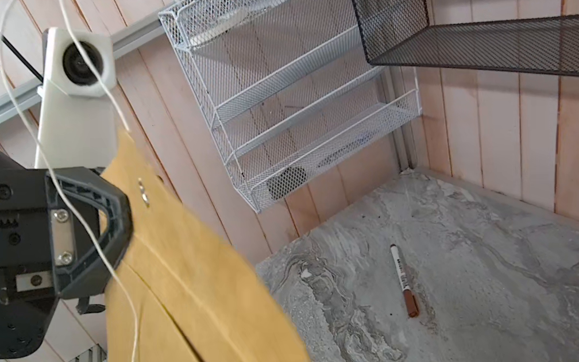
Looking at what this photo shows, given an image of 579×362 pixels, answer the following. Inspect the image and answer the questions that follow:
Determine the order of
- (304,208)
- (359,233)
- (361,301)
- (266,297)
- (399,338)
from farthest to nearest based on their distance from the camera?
(304,208) > (359,233) > (361,301) > (399,338) > (266,297)

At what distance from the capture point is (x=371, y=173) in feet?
2.737

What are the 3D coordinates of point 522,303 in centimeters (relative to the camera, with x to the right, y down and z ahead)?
(27.8, 14.2, 50.0)

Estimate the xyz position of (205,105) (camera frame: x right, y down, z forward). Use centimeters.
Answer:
(-14.2, -11.3, 63.6)

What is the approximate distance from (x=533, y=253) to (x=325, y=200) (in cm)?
35.9

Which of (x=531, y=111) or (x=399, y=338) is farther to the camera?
(x=531, y=111)

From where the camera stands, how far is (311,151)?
0.656m

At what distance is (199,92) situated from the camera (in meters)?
0.630

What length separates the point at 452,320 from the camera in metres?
0.507

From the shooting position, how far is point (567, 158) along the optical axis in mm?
601

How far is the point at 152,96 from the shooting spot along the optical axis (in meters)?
0.627

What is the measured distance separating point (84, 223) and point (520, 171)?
26.50 inches

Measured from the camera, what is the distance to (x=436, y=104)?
0.775 metres

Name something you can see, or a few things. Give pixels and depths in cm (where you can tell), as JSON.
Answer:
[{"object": "marker", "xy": [403, 280], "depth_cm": 58.1}, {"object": "white closing string", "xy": [135, 333]}]

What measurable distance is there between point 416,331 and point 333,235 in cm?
26.2

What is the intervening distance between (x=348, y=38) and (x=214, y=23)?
22.1 centimetres

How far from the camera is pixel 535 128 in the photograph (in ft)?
2.046

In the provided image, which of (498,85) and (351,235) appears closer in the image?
(498,85)
